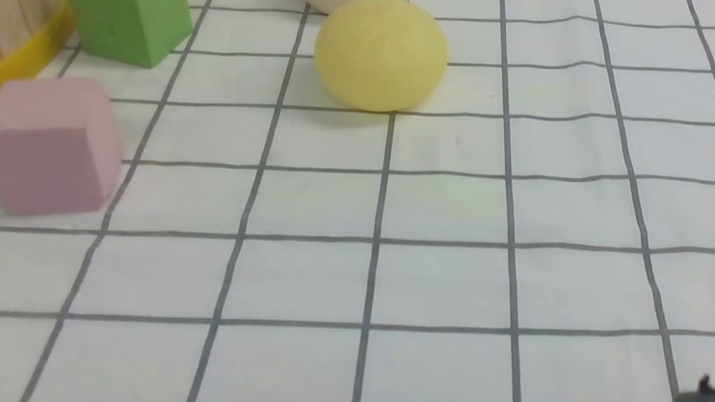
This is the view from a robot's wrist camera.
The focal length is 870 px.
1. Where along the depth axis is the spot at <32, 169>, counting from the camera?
Around 316 mm
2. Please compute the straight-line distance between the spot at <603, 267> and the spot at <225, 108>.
Around 174 mm
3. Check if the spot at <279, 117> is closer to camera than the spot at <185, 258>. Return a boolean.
False
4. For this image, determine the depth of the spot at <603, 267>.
Around 294 mm
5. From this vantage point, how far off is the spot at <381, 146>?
Around 352 mm
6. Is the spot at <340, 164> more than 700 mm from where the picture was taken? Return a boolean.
False
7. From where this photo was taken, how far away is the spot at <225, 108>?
Around 378 mm
